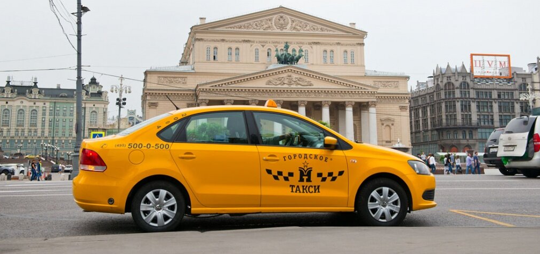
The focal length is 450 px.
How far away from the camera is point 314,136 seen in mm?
5942

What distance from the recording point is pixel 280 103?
5432 centimetres

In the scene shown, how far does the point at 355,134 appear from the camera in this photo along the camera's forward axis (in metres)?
59.6

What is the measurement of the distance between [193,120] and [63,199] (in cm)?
470

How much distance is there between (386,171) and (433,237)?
1313 mm

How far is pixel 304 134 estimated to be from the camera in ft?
19.5

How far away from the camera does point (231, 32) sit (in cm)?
5969

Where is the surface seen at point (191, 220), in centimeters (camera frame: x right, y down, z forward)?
(-113, 133, 642)

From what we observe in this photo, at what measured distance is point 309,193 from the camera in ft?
18.6

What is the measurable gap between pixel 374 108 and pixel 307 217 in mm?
51262

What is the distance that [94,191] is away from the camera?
17.3 feet

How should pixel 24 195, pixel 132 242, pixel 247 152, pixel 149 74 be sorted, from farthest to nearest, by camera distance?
pixel 149 74
pixel 24 195
pixel 247 152
pixel 132 242

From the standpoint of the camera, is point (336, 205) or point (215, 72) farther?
point (215, 72)

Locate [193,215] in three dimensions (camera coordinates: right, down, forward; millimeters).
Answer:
(-967, 1129, 5705)

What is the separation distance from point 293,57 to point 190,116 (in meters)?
51.8

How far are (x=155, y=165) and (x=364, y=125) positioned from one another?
55.1 meters

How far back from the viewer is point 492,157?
18515mm

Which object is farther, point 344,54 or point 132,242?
point 344,54

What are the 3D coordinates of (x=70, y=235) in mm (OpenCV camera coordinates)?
(-2331, 1268, 5241)

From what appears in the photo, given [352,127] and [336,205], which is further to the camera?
[352,127]

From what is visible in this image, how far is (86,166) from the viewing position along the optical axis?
532cm

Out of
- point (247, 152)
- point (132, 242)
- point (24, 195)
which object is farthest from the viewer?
point (24, 195)

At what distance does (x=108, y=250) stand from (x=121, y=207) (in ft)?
4.06
